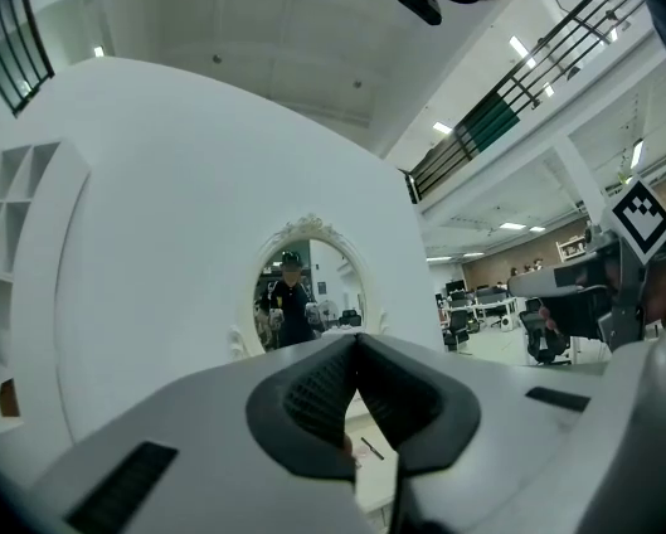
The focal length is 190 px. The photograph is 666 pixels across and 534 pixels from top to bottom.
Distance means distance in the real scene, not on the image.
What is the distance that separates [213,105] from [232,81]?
3997mm

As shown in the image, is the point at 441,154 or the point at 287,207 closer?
the point at 287,207

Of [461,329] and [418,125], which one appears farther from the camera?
[461,329]

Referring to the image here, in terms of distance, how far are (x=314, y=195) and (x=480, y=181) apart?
3.188m

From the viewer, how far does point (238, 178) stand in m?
0.817

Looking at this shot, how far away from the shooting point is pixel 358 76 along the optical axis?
2.923 m

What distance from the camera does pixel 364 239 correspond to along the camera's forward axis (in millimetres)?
968

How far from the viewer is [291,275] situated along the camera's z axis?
0.840 m

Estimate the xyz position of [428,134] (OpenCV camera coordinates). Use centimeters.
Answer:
(227.4, -318.8, 355.2)

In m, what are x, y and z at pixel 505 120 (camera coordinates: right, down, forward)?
(2.818, -2.361, 1.806)

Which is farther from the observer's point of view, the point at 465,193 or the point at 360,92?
the point at 360,92

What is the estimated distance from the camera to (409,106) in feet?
10.488

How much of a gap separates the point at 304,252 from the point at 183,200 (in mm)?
606

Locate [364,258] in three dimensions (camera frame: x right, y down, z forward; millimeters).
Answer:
(149, -38, 897)

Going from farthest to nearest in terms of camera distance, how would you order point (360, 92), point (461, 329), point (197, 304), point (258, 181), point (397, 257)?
point (461, 329) > point (360, 92) > point (397, 257) > point (258, 181) > point (197, 304)

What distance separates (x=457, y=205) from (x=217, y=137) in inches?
143.33

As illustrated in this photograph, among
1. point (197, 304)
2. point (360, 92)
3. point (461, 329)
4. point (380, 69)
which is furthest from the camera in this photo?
point (461, 329)

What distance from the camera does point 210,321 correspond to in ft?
2.241

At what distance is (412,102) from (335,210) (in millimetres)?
4380

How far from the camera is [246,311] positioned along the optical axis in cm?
69.3

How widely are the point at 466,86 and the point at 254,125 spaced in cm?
434.7

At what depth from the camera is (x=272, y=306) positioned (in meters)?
0.789

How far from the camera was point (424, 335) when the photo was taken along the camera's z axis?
961 millimetres
